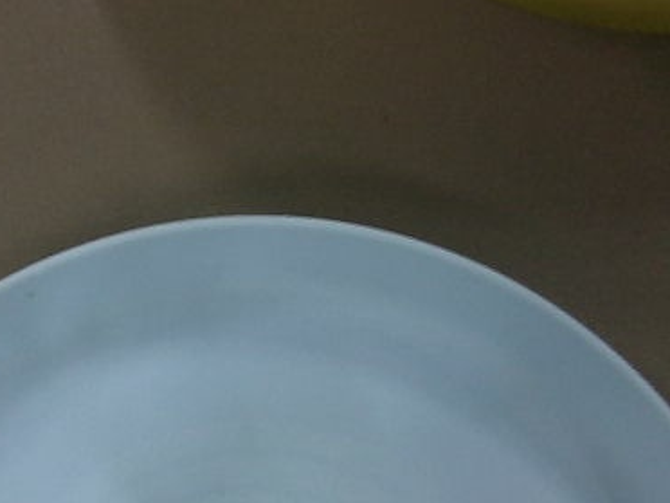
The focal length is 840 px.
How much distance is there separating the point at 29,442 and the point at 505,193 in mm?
109

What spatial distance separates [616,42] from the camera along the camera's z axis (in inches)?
7.51

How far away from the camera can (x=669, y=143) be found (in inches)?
7.40

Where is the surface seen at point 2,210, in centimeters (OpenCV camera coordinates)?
(-6.8, -0.9, 16.5)

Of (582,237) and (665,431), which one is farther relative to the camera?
(582,237)

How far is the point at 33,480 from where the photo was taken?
15.1 centimetres

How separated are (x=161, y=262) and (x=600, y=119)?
0.099m

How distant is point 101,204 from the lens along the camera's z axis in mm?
168

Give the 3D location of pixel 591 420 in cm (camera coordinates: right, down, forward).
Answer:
(4.7, 3.1, 15.8)

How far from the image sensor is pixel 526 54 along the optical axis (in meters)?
0.187

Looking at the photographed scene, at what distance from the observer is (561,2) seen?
0.598 feet

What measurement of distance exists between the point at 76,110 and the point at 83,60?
0.44 inches

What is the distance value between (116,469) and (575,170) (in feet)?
0.370

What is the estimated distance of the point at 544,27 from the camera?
0.620 ft

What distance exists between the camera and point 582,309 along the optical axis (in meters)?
0.178

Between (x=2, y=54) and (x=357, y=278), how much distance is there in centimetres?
8.8

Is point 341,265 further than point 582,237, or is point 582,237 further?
point 582,237

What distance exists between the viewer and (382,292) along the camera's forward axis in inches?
6.24

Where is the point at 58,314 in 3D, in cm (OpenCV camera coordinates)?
(-5.1, 1.1, 14.8)

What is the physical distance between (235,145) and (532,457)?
85mm

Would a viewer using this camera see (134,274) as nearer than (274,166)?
Yes
